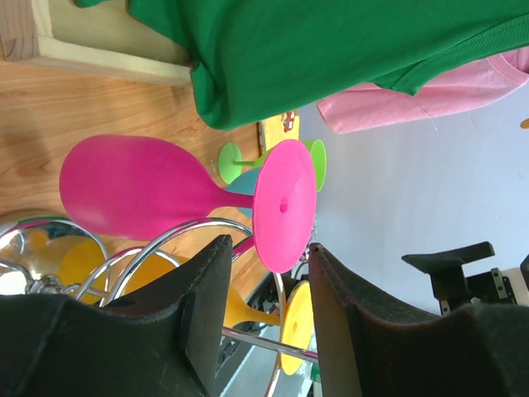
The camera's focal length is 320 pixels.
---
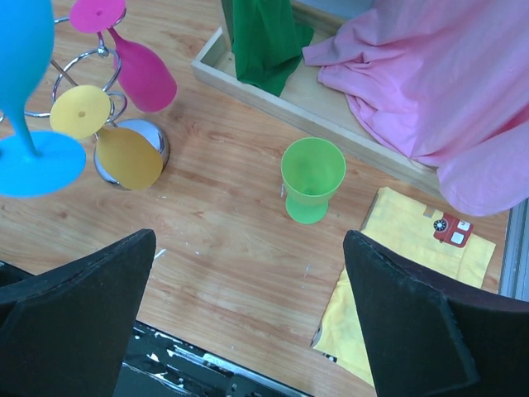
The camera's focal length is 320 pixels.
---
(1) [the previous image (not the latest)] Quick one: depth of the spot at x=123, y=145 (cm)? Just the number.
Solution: 22.0
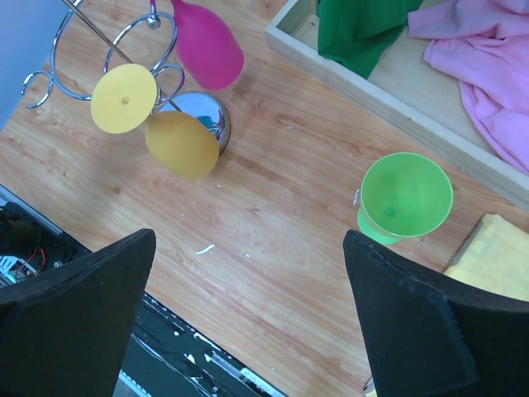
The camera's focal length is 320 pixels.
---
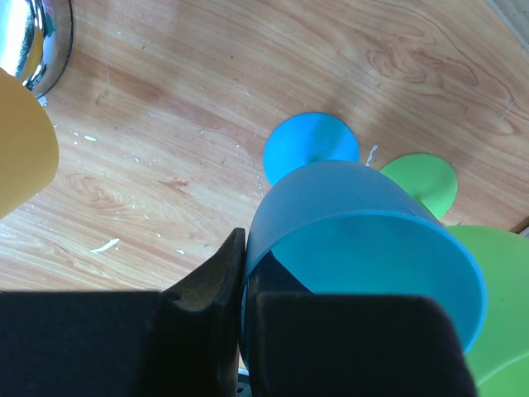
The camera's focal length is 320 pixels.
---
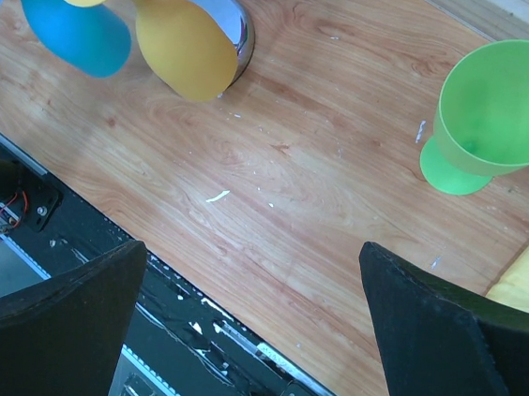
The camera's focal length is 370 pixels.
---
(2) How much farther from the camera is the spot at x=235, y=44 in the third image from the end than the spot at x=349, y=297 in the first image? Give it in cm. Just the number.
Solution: 35.6
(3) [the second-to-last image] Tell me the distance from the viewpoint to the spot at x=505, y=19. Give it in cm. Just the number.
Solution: 20.3
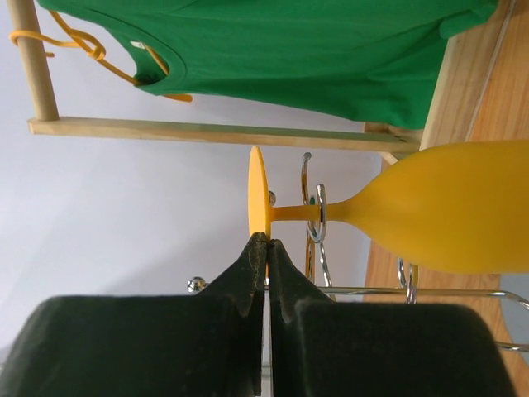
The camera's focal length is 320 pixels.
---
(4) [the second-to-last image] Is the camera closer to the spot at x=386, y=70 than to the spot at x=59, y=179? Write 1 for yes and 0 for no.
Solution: 1
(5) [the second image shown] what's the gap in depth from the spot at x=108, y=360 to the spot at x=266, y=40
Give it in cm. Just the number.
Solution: 41.2
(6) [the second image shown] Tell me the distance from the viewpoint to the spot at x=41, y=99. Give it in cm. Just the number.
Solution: 70.0
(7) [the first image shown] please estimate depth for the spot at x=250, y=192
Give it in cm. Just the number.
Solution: 42.1
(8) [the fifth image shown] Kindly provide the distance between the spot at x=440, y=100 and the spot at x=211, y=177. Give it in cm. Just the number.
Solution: 29.7
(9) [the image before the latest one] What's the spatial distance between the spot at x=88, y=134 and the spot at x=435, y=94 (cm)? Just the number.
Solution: 47.3
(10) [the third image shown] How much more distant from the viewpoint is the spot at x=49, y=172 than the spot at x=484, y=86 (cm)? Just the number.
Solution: 19.4
